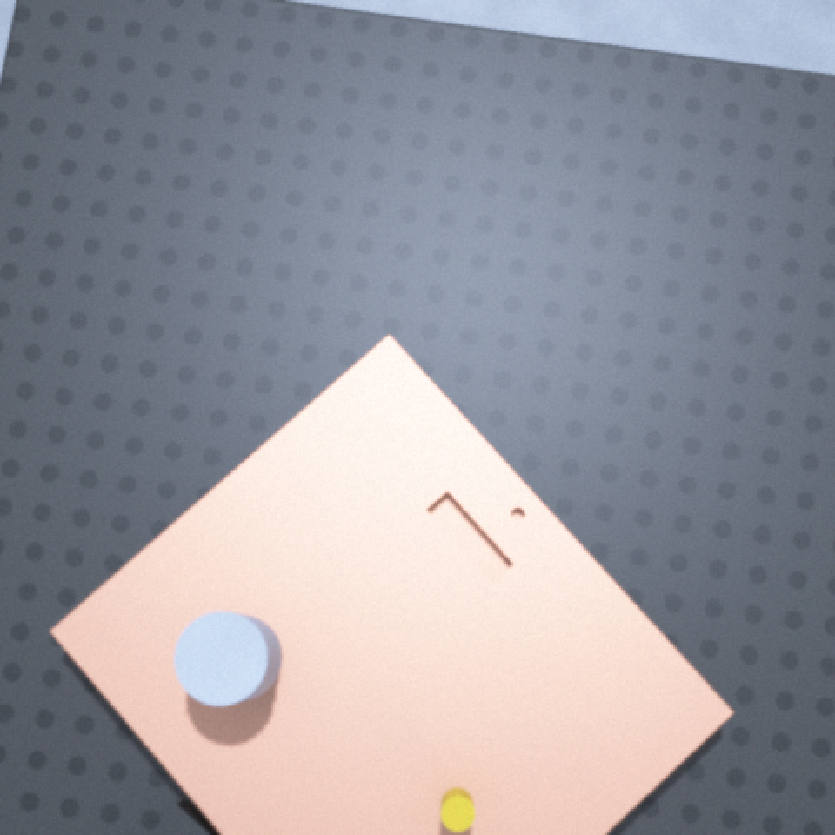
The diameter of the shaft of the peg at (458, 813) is 1.1 centimeters.
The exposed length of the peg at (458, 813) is 3.1 centimeters.
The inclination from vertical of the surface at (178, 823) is 89°.
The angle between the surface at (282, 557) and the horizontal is 0°.
